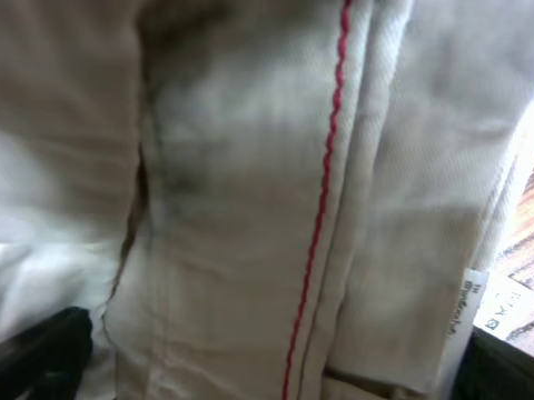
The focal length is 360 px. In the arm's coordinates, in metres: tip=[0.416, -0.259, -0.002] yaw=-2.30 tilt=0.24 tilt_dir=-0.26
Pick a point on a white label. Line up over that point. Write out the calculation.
White label: at (511, 299)
Going straight down, the gripper lands at: (260, 328)
Offset right in the image ≈ 0.064 m
Offset up in the image ≈ 0.010 m
Image right, in the arm's axes = (cos(yaw), sin(yaw)) = (cos(-2.30), sin(-2.30)) = (-0.666, -0.746)
Image up, in the arm's axes = (-sin(yaw), cos(yaw)) = (0.746, -0.666)
Move = offset right * image right + offset up * image up = 0.064 * (-0.666, -0.746) + 0.010 * (0.746, -0.666) = (-0.035, -0.054) m
Target = tip + move = (0.416, -0.259) + (-0.035, -0.054) = (0.381, -0.313) m
Length of the move = sqrt((-0.035)^2 + (-0.054)^2) = 0.064 m
Lined up to begin with (within 0.02 m)? 0.064 >= 0.02, so no
